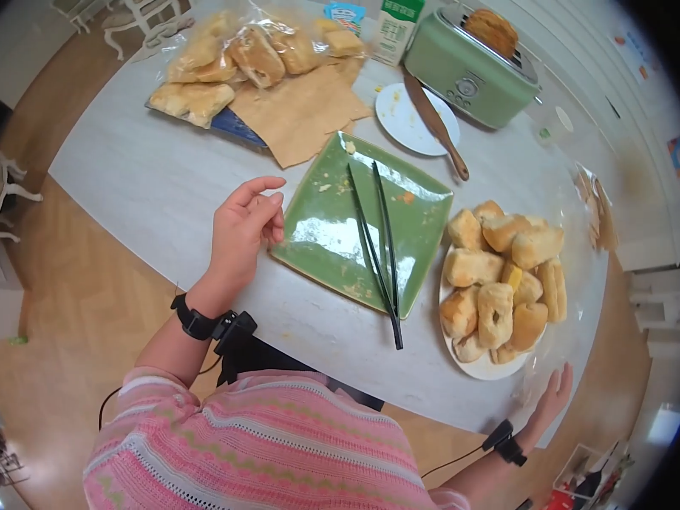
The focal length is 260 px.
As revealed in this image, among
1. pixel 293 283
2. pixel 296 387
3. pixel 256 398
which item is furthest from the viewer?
pixel 293 283

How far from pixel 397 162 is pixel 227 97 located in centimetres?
31.8

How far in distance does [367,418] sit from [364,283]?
0.19 meters

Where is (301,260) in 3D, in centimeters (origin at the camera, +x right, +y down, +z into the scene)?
(-5.5, 0.7, 37.1)

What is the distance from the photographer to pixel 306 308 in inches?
14.75

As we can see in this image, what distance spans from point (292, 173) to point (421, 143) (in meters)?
0.25

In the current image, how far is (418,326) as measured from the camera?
40.2 cm

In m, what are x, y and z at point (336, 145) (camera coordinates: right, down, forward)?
(-0.003, -0.178, 0.399)

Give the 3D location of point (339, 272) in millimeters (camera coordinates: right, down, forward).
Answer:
(0, 25, 378)

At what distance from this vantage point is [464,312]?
0.34 meters

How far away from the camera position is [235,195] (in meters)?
0.27

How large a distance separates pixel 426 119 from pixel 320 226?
309 mm

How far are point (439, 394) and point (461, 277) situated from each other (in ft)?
0.70

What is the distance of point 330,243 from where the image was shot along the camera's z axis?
38.7 centimetres

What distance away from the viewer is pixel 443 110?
454 millimetres

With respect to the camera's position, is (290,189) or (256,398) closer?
(256,398)

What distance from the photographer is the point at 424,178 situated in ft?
1.35

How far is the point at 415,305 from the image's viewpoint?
0.40m

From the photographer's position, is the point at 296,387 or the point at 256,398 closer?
the point at 256,398

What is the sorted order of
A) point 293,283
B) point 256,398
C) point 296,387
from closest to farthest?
point 256,398, point 296,387, point 293,283

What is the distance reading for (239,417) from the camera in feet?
0.60

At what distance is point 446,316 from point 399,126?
0.34 m
